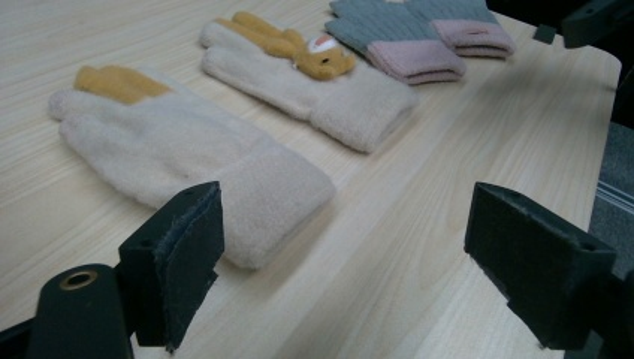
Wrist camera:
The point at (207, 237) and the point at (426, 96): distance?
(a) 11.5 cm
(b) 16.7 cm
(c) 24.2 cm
(c) 24.2 cm
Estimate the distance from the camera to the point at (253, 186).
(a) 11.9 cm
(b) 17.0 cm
(b) 17.0 cm
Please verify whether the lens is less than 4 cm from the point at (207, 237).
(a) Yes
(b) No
(b) No
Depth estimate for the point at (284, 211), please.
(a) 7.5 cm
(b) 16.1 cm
(b) 16.1 cm
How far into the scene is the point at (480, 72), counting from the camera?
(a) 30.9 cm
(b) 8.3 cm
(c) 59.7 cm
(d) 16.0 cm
(a) 30.9 cm
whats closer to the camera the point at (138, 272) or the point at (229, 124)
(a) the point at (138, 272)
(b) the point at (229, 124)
(a) the point at (138, 272)
